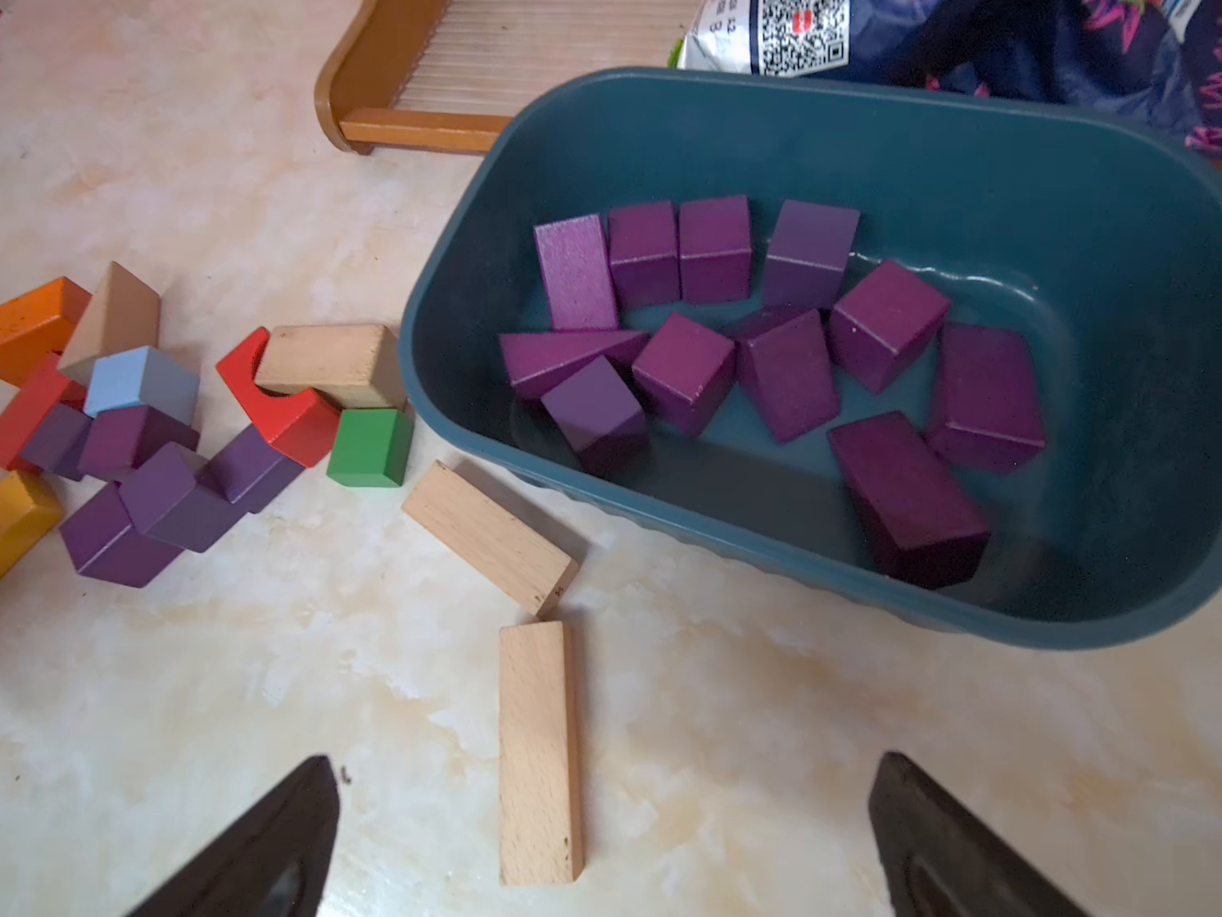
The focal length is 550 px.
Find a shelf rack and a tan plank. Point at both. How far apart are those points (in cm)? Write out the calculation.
Shelf rack: at (403, 129), depth ≈ 30.4 cm
Tan plank: at (540, 750), depth ≈ 18.7 cm
Gap in the image plane ≈ 27.9 cm
Depth gap = 30.4 - 18.7 = 11.7 cm
Distance = sqrt(gap in the image plane^2 + depth gap^2) = sqrt(27.9^2 + 11.7^2) = 30.3 cm
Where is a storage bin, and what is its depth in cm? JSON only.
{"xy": [1169, 546], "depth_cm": 13.9}
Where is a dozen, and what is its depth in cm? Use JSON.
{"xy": [787, 365], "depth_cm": 20.8}
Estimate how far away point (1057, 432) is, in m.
0.20
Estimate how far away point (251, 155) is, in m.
0.36
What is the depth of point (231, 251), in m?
0.33
